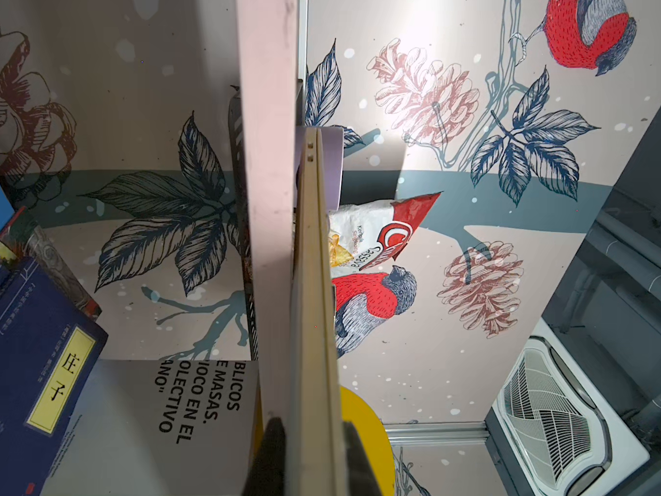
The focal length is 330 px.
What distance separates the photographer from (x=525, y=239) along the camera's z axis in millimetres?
604

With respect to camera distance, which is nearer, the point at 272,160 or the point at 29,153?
the point at 272,160

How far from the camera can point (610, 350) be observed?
1.97 m

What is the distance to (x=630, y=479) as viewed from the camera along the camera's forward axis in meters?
1.63

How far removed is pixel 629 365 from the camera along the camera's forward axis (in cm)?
185.7

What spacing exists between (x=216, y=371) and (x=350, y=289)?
0.980 feet

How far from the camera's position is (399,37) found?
422mm

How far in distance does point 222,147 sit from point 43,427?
14.60 inches

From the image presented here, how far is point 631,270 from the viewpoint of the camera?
5.645 feet

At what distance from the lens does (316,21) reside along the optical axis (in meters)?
0.41

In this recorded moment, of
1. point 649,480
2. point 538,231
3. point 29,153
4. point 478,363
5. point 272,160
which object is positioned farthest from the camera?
point 649,480

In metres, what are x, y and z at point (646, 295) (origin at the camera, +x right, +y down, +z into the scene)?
(1.669, 0.238, 1.829)

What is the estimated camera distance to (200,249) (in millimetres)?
585

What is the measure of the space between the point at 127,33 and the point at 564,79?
1.887ft

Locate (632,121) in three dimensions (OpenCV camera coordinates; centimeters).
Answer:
(43.6, -17.2, 50.0)

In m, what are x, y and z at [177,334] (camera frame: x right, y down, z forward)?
(-0.333, 0.175, 0.693)

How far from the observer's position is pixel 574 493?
186.6 cm

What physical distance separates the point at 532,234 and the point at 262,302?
618 millimetres

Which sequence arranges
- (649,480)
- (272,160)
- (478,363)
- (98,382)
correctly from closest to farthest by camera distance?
1. (272,160)
2. (98,382)
3. (478,363)
4. (649,480)

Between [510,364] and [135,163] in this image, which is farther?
[510,364]

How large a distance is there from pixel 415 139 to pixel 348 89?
0.402ft

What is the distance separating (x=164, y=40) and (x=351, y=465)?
1.609ft

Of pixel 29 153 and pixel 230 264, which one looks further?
pixel 230 264
